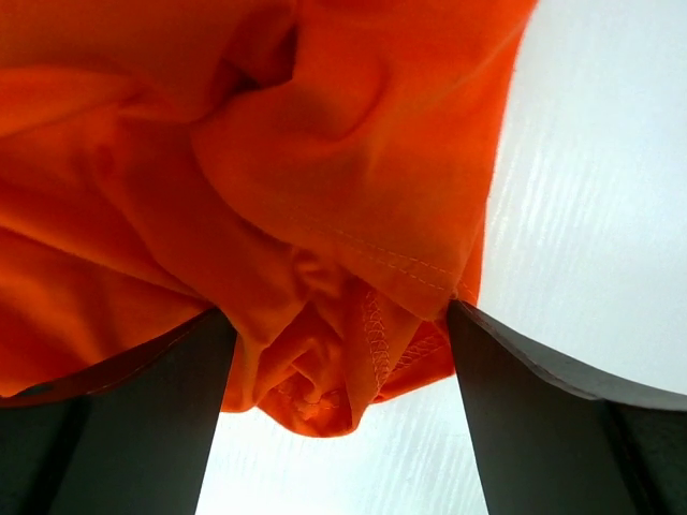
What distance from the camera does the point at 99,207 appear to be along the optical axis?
12.4 centimetres

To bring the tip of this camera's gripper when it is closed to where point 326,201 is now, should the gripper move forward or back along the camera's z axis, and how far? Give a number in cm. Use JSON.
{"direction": "back", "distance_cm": 3.5}

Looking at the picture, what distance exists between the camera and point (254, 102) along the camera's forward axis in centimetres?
10.9

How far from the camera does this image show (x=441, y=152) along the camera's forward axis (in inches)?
4.61

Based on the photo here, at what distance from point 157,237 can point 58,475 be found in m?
0.075

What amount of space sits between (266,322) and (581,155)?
0.451ft

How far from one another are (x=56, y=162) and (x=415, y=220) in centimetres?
10.4

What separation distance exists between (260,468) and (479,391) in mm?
121

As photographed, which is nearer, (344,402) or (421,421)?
(344,402)

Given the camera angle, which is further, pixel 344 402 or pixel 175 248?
pixel 344 402

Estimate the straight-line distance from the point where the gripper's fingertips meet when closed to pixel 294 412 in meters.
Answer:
0.046

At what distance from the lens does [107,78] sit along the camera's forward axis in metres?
0.110

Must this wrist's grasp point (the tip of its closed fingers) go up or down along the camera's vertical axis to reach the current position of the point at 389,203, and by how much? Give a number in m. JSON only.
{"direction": "up", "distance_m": 0.034}

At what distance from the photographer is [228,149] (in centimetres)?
11.2

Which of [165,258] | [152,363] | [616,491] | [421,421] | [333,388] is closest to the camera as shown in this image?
[616,491]

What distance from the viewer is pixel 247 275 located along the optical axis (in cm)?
12.8

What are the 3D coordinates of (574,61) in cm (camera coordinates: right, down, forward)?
(8.5, -7.4, 15.3)

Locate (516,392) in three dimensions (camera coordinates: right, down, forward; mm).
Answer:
(38, 29, 93)

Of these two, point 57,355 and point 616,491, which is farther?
point 57,355

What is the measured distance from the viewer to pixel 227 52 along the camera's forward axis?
0.108 m

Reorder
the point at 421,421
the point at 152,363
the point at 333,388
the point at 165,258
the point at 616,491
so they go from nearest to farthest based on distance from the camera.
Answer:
the point at 616,491, the point at 152,363, the point at 165,258, the point at 333,388, the point at 421,421

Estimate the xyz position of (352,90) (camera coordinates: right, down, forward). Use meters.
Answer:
(0.002, -0.043, 0.103)

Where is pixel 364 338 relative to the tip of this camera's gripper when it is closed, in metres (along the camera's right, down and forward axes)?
(0.008, 0.007, -0.012)

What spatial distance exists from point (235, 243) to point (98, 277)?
45mm

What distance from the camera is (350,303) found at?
13.8 cm

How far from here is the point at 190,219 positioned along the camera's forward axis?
12.5 centimetres

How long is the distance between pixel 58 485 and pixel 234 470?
0.468 ft
